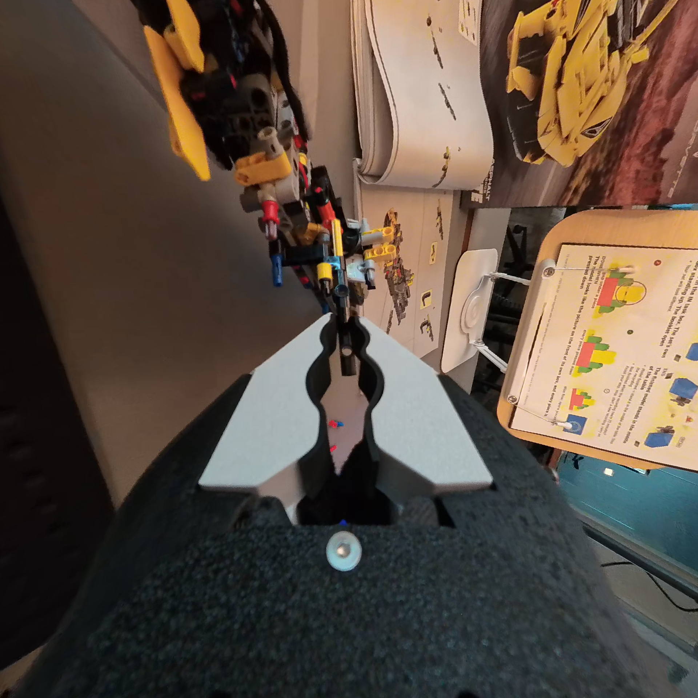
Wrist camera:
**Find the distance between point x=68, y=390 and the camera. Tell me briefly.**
Around 17.4 cm.

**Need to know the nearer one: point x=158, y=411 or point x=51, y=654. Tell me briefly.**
Point x=51, y=654 is the nearer one.

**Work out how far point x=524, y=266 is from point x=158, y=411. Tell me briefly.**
Somewhere around 249.0 cm.

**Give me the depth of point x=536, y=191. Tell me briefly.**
Maybe 36.5 cm.

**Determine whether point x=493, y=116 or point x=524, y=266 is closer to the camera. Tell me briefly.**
Point x=493, y=116 is nearer.

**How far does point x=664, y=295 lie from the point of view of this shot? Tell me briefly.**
Depth: 35.7 cm.

